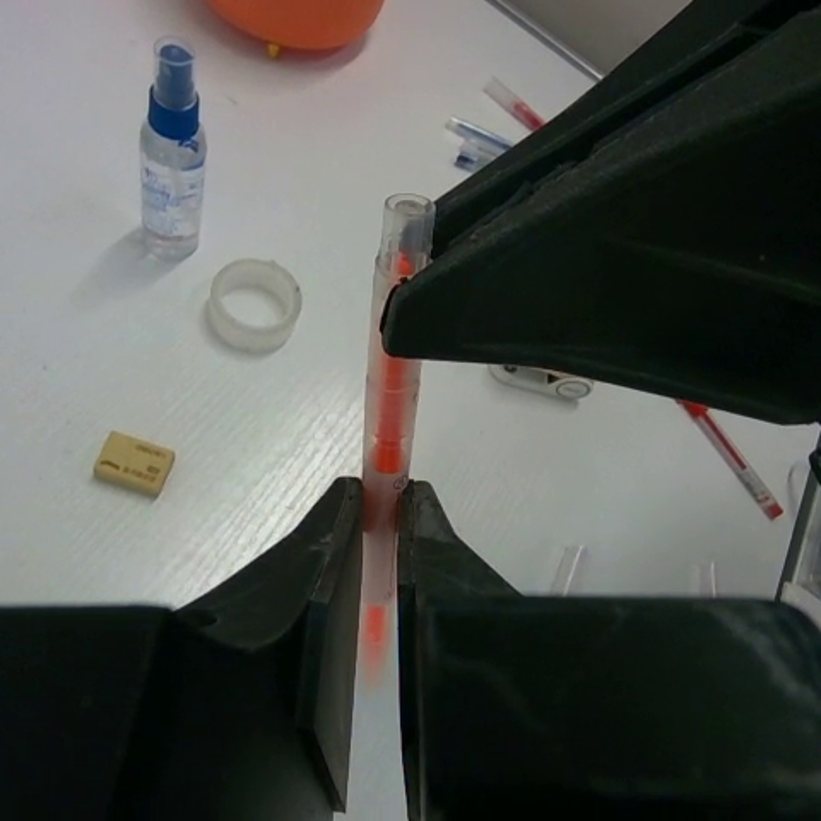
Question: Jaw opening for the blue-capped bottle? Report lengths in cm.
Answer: 3.0 cm

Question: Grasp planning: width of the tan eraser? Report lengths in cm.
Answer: 3.2 cm

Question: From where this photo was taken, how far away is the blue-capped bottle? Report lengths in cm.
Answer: 30.6 cm

